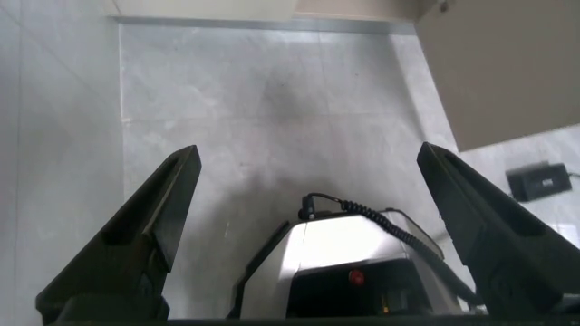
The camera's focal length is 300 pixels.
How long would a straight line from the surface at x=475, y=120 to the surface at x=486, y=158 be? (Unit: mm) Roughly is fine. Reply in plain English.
Between the surface at x=475, y=120 and the surface at x=486, y=158, the distance is 312 mm.
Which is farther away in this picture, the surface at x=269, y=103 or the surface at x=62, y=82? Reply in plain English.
Comparing the surface at x=269, y=103 with the surface at x=62, y=82, the object at greater depth is the surface at x=269, y=103.
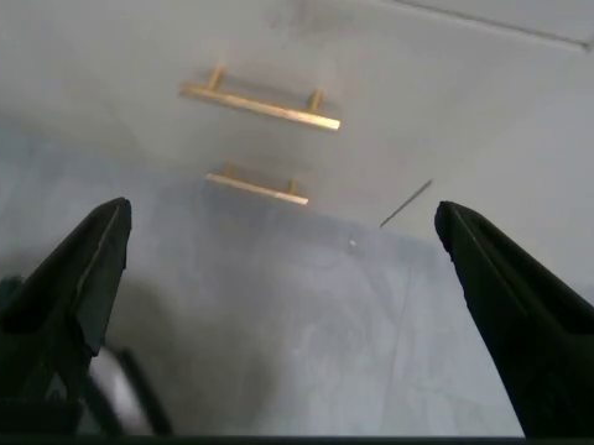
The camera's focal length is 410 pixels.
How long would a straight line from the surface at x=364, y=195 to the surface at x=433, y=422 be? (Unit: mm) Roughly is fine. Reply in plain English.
Between the surface at x=364, y=195 and the surface at x=433, y=422, the distance is 442 mm.
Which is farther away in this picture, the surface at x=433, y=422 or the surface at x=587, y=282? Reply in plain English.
Comparing the surface at x=433, y=422 with the surface at x=587, y=282, the object at greater depth is the surface at x=433, y=422.
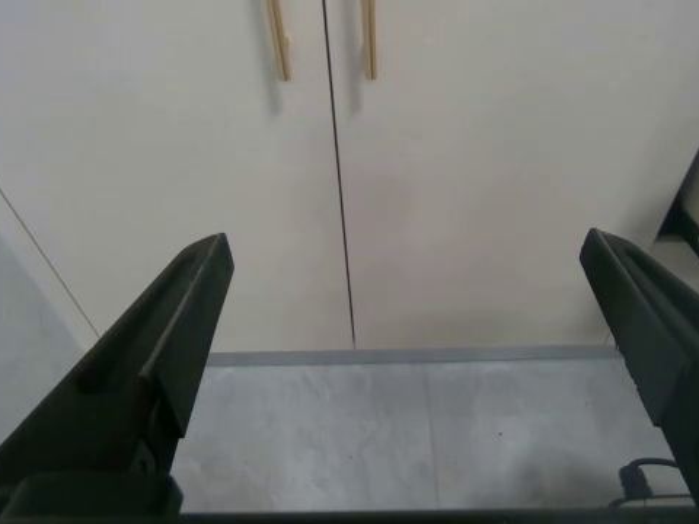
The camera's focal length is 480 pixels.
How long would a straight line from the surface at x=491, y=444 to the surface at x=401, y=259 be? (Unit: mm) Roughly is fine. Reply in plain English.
Between the surface at x=491, y=444 and the surface at x=401, y=259, the distance is 350 mm.
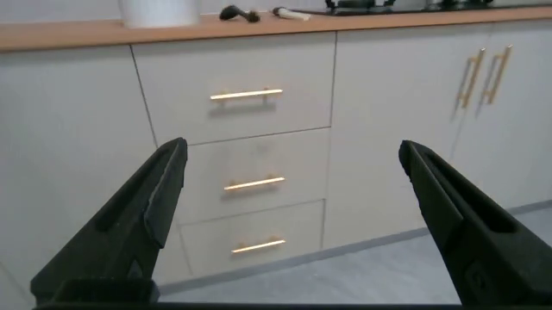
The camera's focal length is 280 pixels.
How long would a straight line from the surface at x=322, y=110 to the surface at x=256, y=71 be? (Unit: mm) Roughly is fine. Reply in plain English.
Between the surface at x=322, y=110 and the surface at x=256, y=71, the distance is 181 mm.
